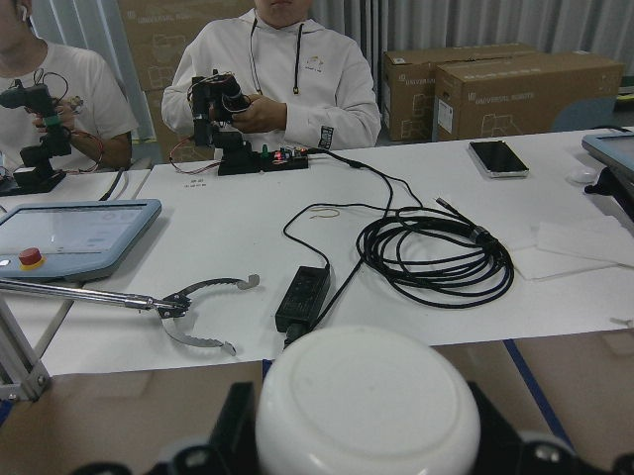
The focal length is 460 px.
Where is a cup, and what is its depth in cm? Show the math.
Pixel: (367, 416)
Opposite edges: (260, 400), (475, 400)
Size in the image = 475 - 260 = 215 px
True size ≈ 5.9 cm
Distance = focal length × true size / size in the image = 460 × 5.9 / 215 = 12.6 cm
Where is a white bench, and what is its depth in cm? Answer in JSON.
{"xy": [396, 315], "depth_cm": 60.2}
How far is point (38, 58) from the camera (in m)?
1.212
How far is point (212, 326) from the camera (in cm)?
60.5
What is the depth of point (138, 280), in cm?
69.7
